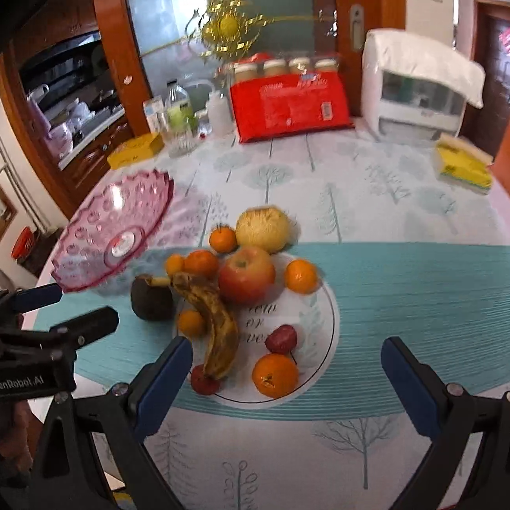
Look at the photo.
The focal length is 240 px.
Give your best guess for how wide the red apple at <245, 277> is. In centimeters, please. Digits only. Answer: 5.8
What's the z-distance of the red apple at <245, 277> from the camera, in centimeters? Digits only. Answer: 24.8
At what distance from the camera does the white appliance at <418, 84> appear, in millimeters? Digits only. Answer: 356
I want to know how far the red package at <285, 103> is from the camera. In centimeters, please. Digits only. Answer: 46.0
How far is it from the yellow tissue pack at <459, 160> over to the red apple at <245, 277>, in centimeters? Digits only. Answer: 48.2
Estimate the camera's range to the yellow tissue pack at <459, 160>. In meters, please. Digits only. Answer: 0.367
